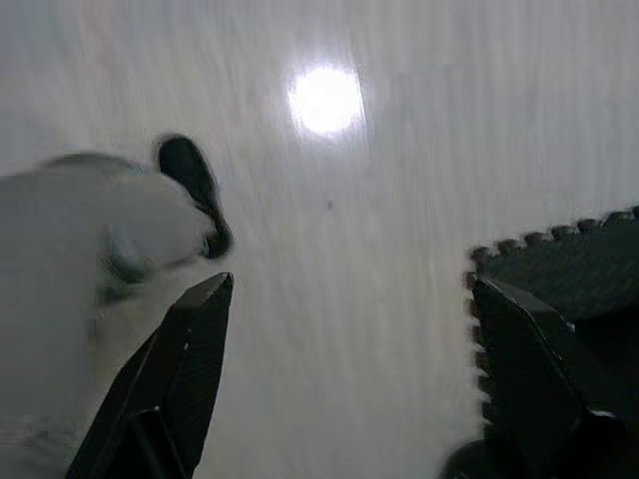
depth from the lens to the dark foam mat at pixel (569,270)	650 millimeters.
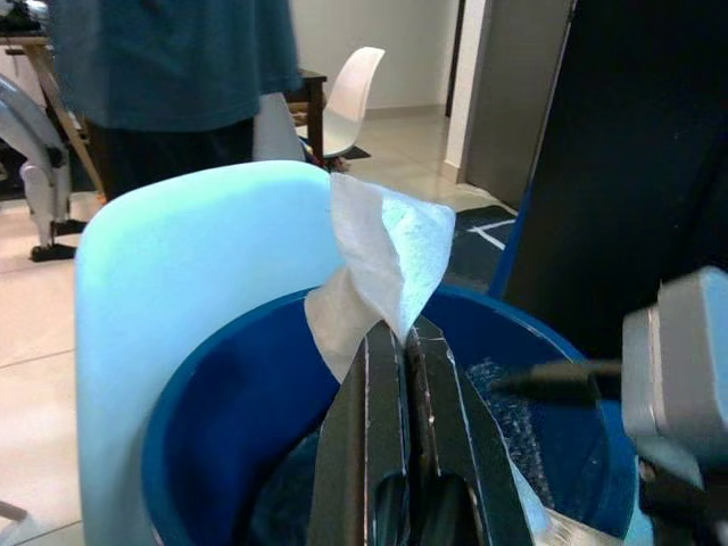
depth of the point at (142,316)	368 millimeters.
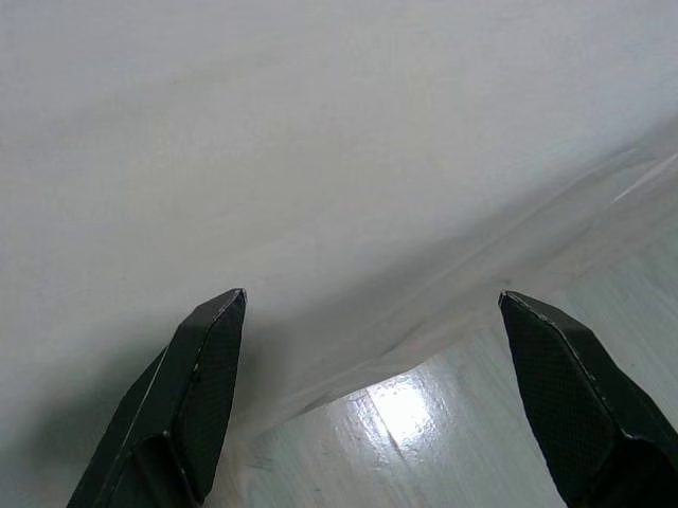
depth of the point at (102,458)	64 millimeters.
